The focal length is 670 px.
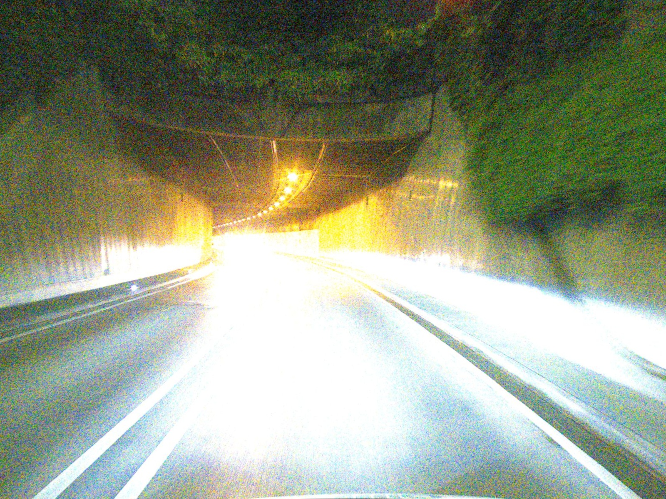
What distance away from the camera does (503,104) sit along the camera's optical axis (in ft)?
36.9

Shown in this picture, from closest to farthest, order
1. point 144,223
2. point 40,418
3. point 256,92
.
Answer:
point 40,418 → point 256,92 → point 144,223

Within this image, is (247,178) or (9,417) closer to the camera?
(9,417)

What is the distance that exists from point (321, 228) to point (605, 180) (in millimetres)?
52143

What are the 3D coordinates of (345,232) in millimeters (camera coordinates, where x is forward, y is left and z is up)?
(45113, -833, 1069)

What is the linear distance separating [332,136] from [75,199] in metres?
9.15

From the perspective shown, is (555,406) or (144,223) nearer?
(555,406)

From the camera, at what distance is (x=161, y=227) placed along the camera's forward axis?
2798 centimetres

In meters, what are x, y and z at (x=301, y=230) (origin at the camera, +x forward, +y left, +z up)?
(74.95, 3.46, 2.03)

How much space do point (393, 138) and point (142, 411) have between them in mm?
16505

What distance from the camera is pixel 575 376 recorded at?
24.4 ft

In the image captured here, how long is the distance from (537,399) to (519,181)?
3.56 m

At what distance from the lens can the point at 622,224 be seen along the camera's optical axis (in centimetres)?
761

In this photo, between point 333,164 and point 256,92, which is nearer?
point 256,92

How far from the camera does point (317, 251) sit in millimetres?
62225

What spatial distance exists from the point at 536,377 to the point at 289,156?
21.4m

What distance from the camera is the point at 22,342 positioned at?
1024cm

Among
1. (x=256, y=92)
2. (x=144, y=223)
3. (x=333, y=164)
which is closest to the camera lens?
(x=256, y=92)

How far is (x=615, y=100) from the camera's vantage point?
6.59m

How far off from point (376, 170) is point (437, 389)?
2451 centimetres

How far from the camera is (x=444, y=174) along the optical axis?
17.9 meters

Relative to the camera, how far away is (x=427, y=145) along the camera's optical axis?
20630mm

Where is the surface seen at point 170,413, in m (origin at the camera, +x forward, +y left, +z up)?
(6.13, 1.47, -1.42)
